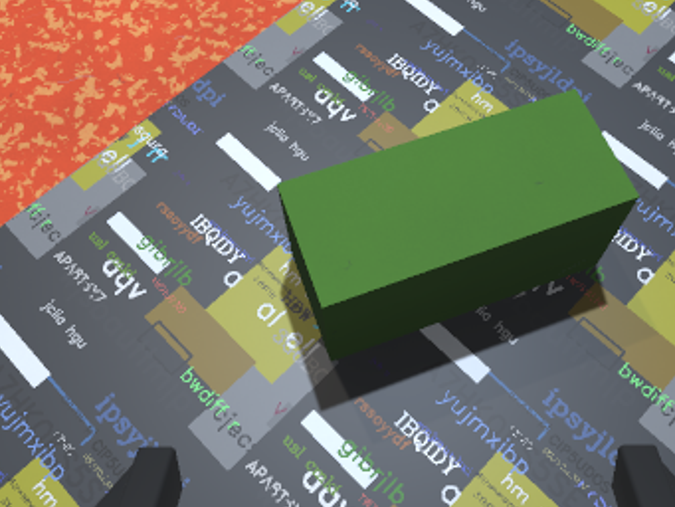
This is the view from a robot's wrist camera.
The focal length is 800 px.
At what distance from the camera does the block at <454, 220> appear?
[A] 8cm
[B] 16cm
B
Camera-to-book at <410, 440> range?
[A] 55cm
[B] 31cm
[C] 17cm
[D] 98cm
C
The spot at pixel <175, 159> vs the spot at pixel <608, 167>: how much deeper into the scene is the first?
5cm.
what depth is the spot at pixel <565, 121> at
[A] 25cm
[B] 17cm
B
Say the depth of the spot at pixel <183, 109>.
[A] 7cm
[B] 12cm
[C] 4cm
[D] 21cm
D
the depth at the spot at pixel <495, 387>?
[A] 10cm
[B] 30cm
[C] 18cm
C
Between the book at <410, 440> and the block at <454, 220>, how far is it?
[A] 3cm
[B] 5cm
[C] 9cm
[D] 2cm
B
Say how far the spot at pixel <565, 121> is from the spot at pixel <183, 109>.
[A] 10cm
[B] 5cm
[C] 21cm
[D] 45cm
A
